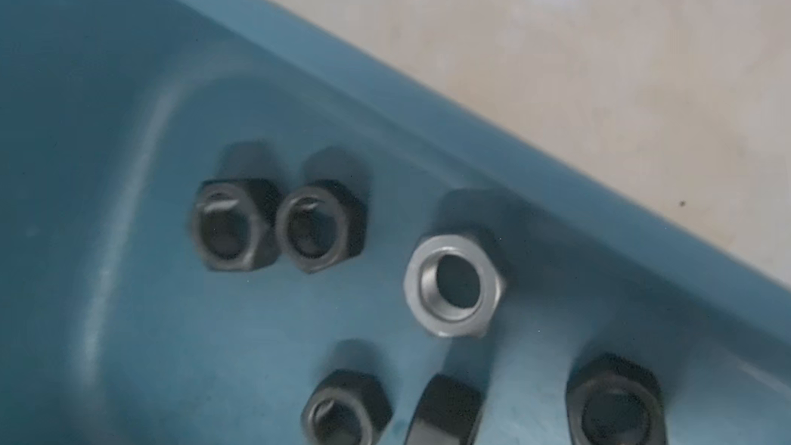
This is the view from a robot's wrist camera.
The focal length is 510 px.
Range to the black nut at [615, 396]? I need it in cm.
11.8 centimeters.
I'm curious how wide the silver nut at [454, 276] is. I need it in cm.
Approximately 2.5 centimeters.
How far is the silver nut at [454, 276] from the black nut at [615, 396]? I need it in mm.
That's roughly 46 millimeters.
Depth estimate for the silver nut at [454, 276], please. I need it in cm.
It's roughly 13.0 centimeters from the lens.
